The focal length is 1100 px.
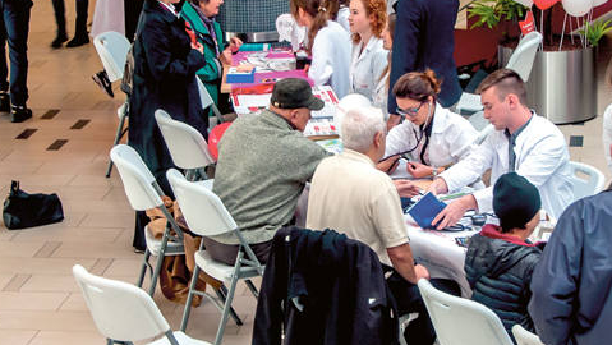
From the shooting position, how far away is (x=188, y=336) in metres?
4.96

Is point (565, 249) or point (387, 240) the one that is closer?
point (565, 249)

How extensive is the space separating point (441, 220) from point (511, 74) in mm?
745

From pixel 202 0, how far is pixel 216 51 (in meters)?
0.35

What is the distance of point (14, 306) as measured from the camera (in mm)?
5872

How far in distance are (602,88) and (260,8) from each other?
298 centimetres

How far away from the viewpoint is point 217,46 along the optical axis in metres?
6.99

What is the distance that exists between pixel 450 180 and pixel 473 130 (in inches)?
17.3

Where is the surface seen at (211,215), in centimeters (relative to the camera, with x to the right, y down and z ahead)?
(-41, 19, 486)

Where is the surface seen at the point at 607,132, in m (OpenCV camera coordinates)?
(1.37, -0.18, 4.95)

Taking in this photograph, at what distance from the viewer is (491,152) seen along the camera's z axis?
502 cm

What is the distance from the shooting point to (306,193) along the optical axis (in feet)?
17.0

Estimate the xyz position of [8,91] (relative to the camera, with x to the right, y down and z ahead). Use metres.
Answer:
(-2.38, -0.65, 9.02)

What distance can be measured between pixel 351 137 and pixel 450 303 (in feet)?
2.88

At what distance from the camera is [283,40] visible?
782 centimetres

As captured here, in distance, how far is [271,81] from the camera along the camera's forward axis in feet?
22.1

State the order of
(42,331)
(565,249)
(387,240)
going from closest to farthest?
1. (565,249)
2. (387,240)
3. (42,331)

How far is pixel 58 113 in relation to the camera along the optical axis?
29.7ft

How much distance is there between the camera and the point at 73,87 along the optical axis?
382 inches

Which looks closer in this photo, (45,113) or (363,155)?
(363,155)

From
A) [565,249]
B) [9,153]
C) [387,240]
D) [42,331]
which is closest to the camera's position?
[565,249]

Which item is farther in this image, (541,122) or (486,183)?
(486,183)

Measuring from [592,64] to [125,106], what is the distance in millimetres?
3461
